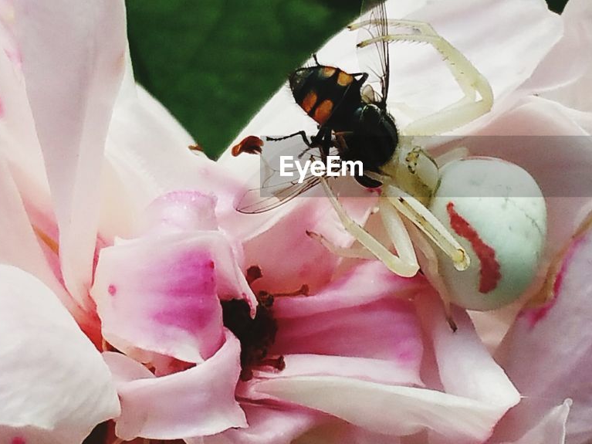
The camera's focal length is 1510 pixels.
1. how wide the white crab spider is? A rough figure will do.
About 0.01 m.
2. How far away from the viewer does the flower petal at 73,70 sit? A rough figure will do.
About 0.06 m.
